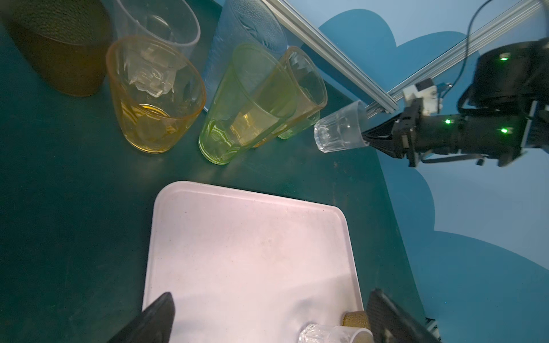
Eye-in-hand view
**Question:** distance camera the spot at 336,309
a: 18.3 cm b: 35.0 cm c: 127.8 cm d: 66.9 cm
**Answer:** b

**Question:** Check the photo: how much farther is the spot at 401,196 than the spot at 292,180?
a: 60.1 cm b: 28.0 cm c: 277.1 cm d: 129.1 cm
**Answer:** b

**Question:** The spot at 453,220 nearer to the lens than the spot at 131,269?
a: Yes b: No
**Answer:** b

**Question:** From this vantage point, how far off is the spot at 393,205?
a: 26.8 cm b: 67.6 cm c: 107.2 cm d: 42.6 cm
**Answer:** b

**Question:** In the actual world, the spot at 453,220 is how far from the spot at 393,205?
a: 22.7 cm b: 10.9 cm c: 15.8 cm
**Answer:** c

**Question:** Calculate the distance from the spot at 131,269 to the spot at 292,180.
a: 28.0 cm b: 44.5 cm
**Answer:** a

